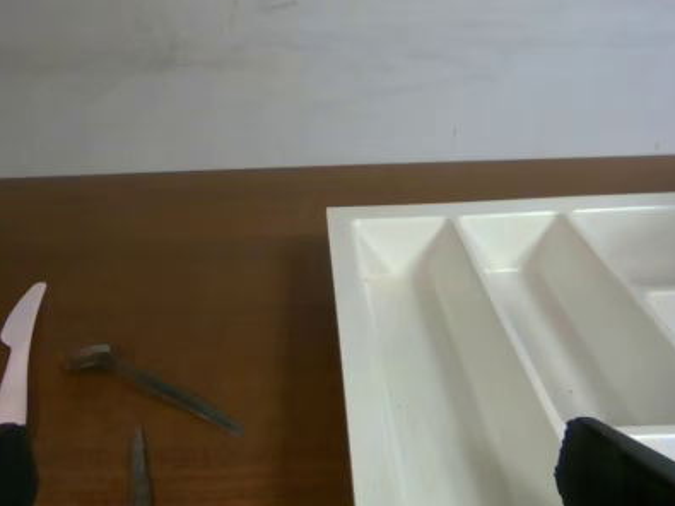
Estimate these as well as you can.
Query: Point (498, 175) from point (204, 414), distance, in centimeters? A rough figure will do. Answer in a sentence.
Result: As the crow flies, point (498, 175) to point (204, 414) is 39 cm.
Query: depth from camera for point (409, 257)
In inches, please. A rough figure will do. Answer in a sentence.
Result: Relative to the camera, point (409, 257) sits at a depth of 17 in.
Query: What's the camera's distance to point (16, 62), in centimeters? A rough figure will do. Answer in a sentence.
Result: Looking through the camera, point (16, 62) is about 53 cm away.
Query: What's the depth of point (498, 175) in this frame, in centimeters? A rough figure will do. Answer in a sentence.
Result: Relative to the camera, point (498, 175) sits at a depth of 58 cm.
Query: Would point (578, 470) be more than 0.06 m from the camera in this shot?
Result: Yes.
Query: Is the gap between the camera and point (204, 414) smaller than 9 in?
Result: No.
